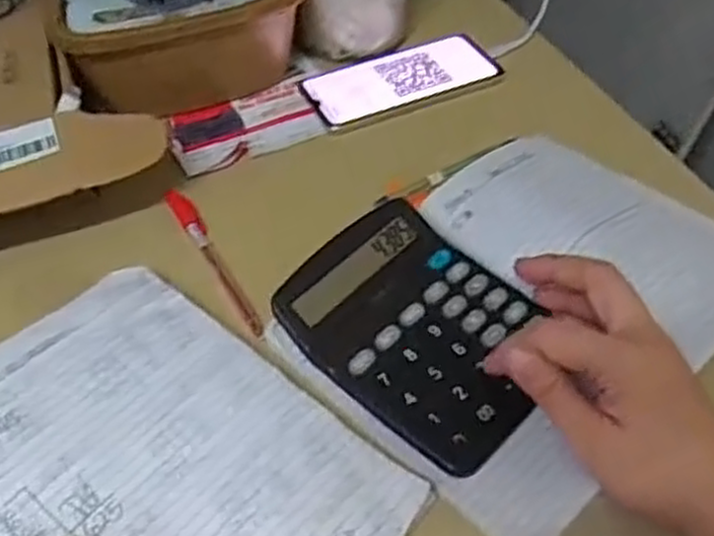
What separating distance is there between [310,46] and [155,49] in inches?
5.96

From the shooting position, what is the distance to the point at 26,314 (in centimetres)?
53.1

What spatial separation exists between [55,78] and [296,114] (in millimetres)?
177

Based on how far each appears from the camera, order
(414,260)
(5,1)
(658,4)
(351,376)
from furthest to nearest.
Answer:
(658,4), (5,1), (414,260), (351,376)

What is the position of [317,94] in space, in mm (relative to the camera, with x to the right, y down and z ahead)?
(-32, -140, 622)

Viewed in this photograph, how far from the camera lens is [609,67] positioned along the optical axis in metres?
1.129

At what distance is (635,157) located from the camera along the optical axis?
0.571 m

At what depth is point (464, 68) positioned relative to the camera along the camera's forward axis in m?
0.632

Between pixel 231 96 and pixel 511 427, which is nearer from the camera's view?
pixel 511 427

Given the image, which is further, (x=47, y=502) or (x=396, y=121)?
(x=396, y=121)

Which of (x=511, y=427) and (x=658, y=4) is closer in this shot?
(x=511, y=427)

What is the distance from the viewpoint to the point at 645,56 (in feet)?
3.446

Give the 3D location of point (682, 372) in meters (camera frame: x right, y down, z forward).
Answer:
(0.157, 0.050, 0.372)

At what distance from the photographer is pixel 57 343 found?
44.9 centimetres

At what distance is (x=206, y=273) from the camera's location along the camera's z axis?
50.7 cm

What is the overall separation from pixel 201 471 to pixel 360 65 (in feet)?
1.242

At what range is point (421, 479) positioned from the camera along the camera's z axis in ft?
1.289

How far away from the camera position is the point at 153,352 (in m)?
0.444

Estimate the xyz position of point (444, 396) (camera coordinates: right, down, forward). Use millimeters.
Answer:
(46, 68, 410)

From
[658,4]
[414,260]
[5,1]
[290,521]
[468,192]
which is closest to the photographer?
[290,521]

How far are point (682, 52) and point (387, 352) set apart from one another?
0.750 m

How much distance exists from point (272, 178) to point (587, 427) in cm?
30.7

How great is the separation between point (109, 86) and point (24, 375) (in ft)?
0.818
